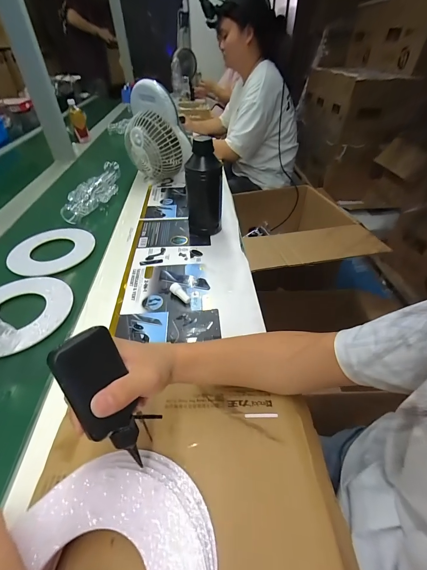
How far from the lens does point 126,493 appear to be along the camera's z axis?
26.8cm

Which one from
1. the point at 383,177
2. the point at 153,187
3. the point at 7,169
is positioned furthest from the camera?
the point at 383,177

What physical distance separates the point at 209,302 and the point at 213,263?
0.116 meters

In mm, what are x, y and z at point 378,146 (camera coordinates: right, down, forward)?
(1137, -956, 1857)

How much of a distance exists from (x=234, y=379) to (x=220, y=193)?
45.9 cm

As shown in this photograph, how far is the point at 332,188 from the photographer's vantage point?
220.8cm

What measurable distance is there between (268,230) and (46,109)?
1.074m

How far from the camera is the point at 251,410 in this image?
36.7cm

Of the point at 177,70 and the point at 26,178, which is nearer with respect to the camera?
the point at 26,178

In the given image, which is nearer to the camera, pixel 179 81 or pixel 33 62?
pixel 33 62

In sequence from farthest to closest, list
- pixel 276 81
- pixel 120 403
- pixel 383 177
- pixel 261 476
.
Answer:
pixel 383 177 > pixel 276 81 > pixel 261 476 > pixel 120 403

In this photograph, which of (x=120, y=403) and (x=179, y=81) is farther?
(x=179, y=81)

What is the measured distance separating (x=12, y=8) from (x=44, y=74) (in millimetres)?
177

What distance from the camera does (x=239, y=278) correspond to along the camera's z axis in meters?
0.561

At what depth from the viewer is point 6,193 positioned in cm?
120.6

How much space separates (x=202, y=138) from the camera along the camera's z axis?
1318 millimetres

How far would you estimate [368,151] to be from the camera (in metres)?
1.902

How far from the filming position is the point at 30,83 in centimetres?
100.7

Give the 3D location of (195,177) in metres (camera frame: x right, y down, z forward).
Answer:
(-0.040, -0.235, 0.592)

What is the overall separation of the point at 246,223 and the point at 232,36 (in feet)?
2.330

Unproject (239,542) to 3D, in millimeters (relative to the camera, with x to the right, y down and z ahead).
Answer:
(27, 270, 283)

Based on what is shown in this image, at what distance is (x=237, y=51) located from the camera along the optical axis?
108.4 cm

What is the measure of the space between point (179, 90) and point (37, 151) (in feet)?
5.142
